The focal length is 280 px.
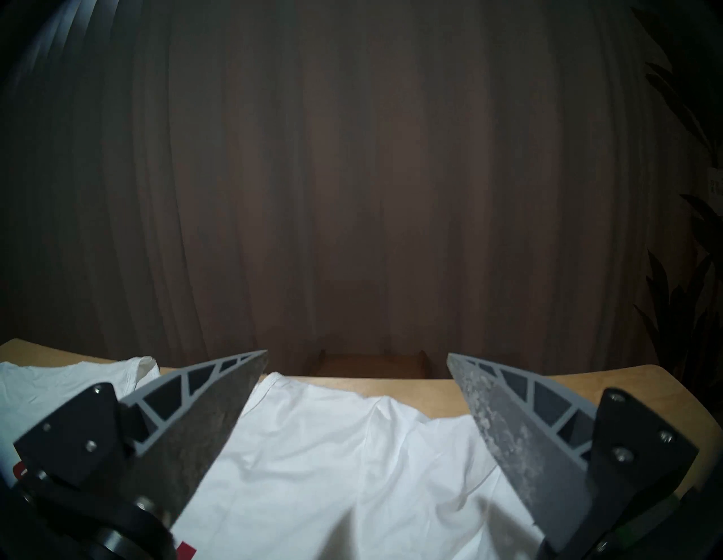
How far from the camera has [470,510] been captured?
14.6 cm

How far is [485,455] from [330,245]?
0.774 metres

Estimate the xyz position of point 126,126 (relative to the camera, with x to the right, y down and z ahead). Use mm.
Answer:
(-833, -546, 821)

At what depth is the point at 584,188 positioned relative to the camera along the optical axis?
730 mm

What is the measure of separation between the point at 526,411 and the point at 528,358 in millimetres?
1051

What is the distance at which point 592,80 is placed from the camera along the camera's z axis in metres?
0.632

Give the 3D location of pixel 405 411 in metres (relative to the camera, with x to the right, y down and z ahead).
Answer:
(0.043, 0.121, 0.242)

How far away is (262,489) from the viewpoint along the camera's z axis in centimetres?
18.0

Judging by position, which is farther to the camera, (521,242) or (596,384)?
(521,242)

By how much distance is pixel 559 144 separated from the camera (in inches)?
27.84

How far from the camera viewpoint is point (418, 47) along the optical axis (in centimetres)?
69.2

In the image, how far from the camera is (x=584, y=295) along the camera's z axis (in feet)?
2.685

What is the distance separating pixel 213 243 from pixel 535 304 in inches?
43.57

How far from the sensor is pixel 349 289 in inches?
36.70

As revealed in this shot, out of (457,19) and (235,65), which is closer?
(457,19)

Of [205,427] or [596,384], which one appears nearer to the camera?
[205,427]

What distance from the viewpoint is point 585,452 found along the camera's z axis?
0.163 feet

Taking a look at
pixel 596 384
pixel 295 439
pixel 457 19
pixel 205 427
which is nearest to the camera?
pixel 205 427

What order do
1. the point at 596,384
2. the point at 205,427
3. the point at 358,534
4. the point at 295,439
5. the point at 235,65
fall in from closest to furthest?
the point at 205,427 < the point at 358,534 < the point at 295,439 < the point at 596,384 < the point at 235,65

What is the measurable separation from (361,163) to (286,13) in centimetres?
53.8

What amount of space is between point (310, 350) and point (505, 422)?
0.992 meters

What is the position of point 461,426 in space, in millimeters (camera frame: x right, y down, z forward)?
(81, 117, 203)

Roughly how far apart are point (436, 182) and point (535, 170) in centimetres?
29.3
